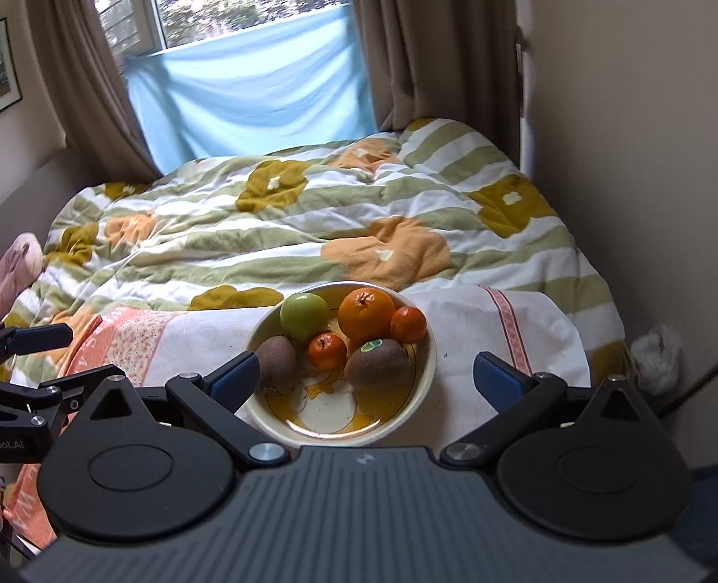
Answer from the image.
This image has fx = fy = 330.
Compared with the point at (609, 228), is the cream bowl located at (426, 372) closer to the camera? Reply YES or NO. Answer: YES
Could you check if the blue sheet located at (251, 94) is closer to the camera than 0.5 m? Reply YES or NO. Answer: NO
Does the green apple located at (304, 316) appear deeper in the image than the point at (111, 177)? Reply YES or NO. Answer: NO
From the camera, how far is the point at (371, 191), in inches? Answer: 34.0
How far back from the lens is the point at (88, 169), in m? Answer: 1.219
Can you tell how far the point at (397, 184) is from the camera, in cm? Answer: 85.9
